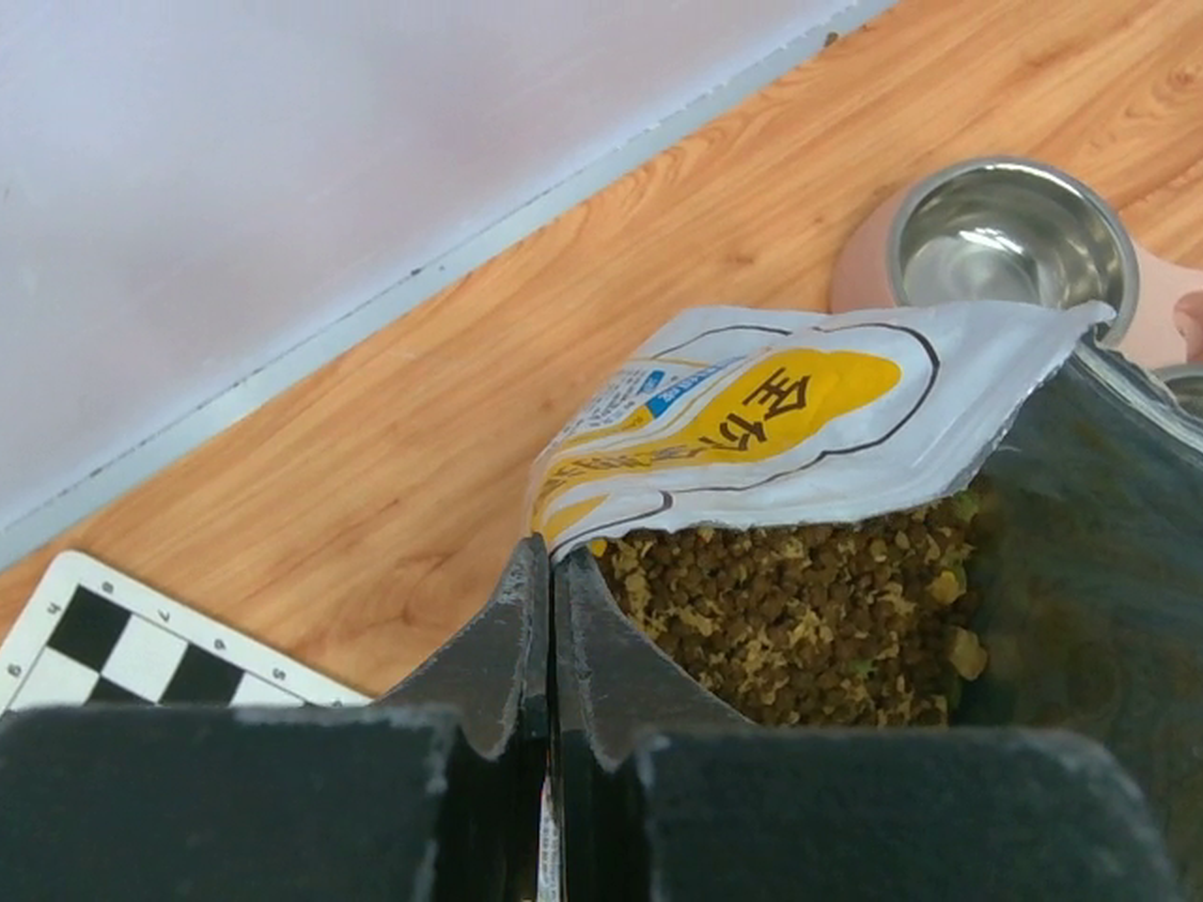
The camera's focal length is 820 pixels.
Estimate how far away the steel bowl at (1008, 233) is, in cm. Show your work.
Actual size: about 13.4 cm
Edge pixels: (894, 218), (1138, 265)
Size in the image = sqrt((1138 - 894)^2 + (265 - 218)^2) = 248 px
Distance = focal length * actual size / size in the image = 820 * 13.4 / 248 = 44.3 cm
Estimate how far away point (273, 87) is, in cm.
32.8
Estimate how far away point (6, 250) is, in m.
0.317
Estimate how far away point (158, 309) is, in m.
0.398
